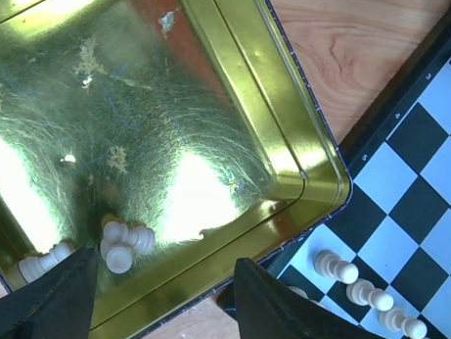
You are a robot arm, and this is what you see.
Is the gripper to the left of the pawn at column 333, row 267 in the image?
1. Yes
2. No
1.
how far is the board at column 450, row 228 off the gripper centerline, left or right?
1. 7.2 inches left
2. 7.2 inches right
2.
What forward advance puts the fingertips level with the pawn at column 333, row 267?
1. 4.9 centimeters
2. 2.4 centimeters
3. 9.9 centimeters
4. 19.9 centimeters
1.
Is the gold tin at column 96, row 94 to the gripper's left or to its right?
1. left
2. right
1.
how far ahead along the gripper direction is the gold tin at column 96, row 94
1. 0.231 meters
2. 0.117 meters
2.
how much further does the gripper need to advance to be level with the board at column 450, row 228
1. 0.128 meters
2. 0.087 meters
2.
